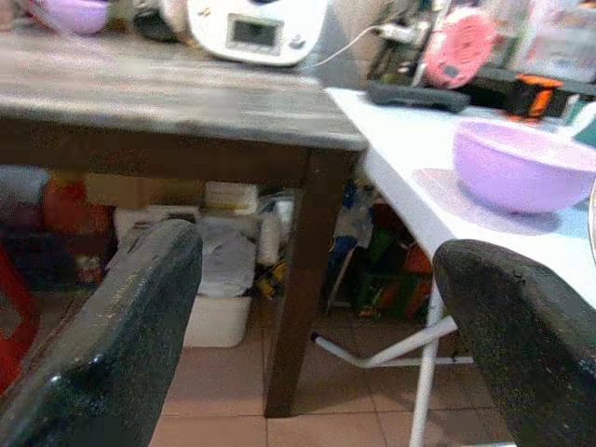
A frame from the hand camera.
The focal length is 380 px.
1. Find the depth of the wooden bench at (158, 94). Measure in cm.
53.0
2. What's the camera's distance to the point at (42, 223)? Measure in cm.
103.6
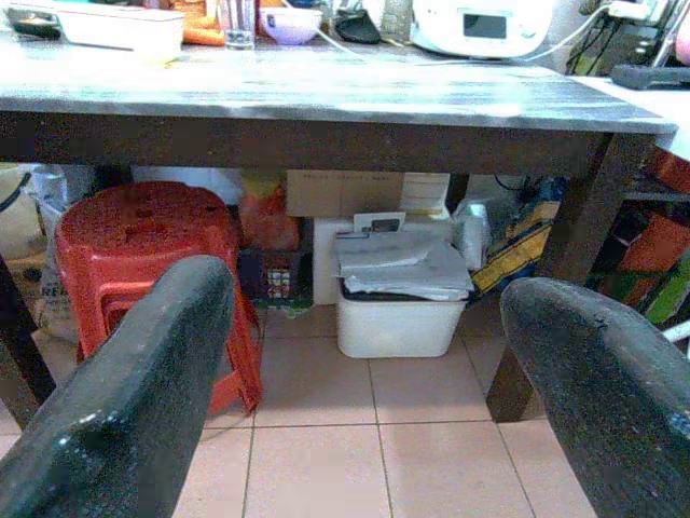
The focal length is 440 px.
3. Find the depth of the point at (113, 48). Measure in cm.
78.9
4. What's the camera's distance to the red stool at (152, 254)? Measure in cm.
71.1
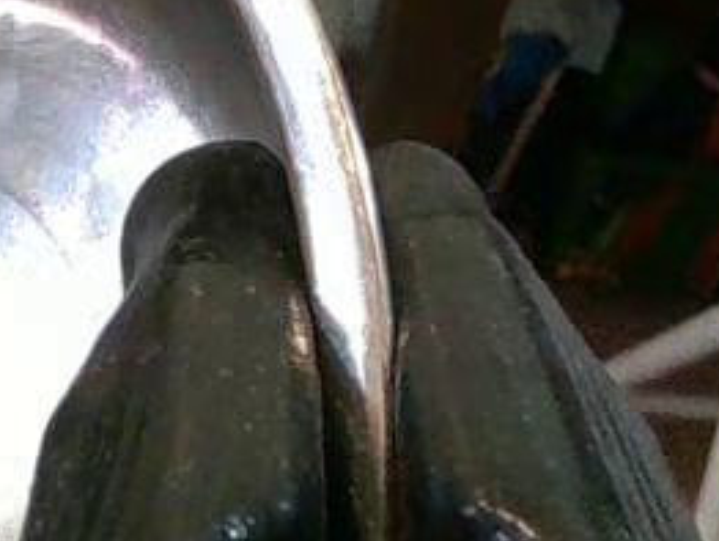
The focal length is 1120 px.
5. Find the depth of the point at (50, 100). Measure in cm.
14.0
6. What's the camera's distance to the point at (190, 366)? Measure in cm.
6.4
